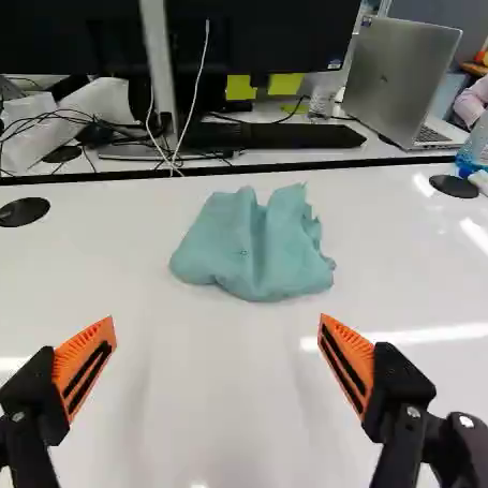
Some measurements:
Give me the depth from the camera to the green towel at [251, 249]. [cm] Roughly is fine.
34 centimeters
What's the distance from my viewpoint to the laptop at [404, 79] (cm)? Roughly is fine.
56 centimeters
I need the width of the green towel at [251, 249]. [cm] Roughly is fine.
21 centimeters
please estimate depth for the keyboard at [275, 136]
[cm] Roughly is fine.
61 centimeters
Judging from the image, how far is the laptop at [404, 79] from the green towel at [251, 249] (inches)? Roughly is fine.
23 inches
